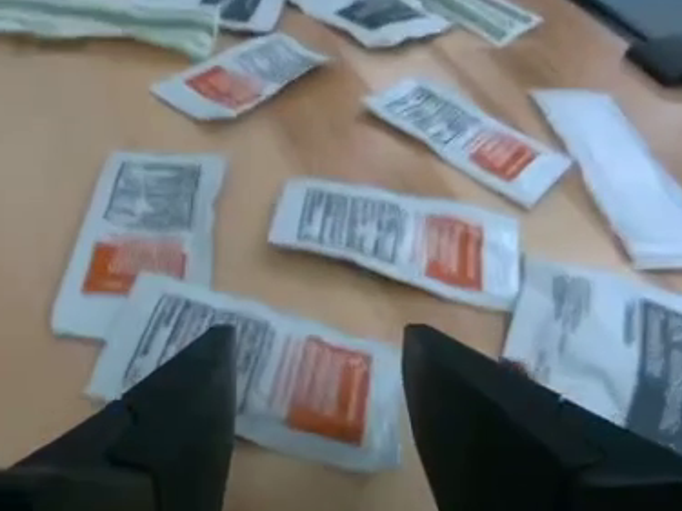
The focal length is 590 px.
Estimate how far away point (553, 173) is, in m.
0.181
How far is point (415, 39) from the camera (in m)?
0.235
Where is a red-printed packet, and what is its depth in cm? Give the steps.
Pixel: (146, 230)
Opposite edges: (79, 237), (211, 253)
Apparent span = √((211 - 79)² + (253 - 237)²) = 133 px
Actual span ≈ 3.2 cm
Depth = focal length × actual span / apparent span = 590 × 3.2 / 133 = 14.2 cm
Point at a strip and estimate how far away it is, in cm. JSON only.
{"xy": [33, 11], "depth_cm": 20.7}
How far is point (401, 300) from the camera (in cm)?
14.0
